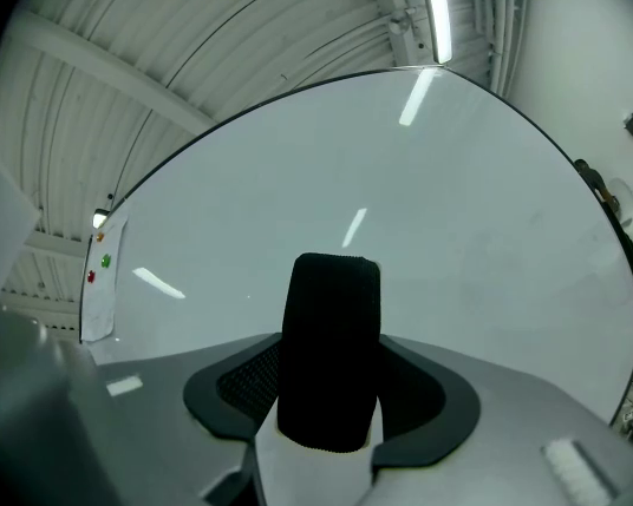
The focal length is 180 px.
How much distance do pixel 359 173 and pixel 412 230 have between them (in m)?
0.084

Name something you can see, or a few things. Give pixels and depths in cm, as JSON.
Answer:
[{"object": "eraser", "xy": [330, 352], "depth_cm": 8.2}]

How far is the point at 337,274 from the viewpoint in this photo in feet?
0.305

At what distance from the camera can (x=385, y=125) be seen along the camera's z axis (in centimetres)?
20.0

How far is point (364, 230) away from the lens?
0.508 ft

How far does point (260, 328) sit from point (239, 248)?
83 millimetres

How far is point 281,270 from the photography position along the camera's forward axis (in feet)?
0.523

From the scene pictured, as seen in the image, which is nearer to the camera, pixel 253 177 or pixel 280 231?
pixel 280 231

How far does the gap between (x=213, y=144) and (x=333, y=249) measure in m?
0.310

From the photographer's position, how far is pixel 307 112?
247 mm

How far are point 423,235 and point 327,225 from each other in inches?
3.44

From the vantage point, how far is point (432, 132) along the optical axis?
0.181 metres

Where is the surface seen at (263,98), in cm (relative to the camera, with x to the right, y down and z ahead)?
(-36.1, -100.1, 93.1)

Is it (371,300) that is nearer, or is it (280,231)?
(371,300)

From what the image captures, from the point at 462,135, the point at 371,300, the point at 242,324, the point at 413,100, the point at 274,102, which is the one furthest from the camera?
the point at 274,102

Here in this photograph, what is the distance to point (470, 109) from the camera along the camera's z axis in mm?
189

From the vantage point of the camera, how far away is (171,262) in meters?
0.199

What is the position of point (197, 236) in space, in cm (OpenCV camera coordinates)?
(-14.7, -2.0, 20.1)
